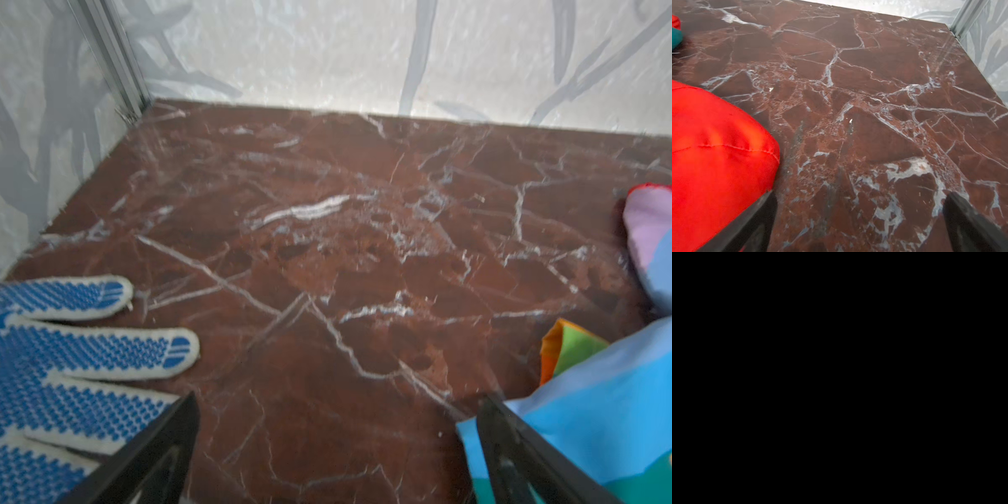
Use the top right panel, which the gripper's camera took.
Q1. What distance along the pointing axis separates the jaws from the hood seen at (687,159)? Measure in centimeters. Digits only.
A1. 3.3

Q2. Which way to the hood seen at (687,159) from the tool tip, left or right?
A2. left

